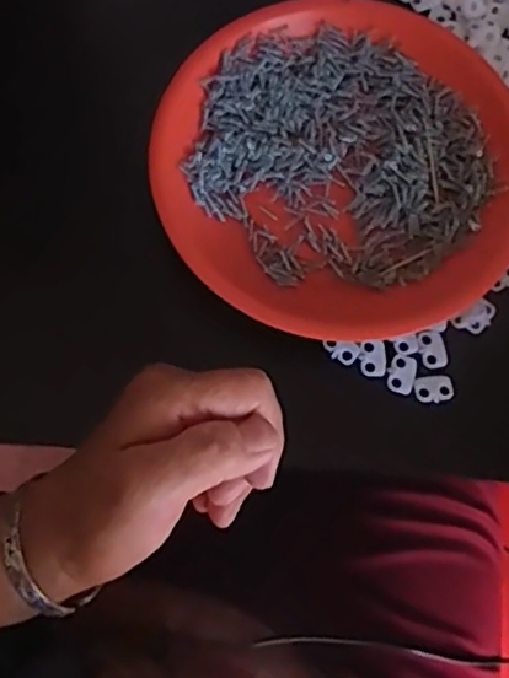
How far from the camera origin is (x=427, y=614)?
0.492 m

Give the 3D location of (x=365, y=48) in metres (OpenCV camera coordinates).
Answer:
(0.064, -0.169, 0.389)

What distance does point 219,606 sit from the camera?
45.9 cm

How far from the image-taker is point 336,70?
391 mm

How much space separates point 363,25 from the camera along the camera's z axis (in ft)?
1.271

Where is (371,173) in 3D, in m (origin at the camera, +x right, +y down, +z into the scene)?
(0.064, -0.092, 0.379)

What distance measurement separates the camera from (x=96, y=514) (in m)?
0.268

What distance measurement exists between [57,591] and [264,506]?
213 millimetres

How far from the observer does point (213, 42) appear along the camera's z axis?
375 mm

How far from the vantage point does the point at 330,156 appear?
38.1 cm

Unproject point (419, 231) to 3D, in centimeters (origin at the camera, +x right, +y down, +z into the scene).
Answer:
(8.8, -5.9, 37.2)

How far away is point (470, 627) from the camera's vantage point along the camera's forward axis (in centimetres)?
48.8

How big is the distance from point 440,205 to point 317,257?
0.235 feet

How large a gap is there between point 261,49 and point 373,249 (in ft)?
0.427

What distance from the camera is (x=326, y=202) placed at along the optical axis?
378mm
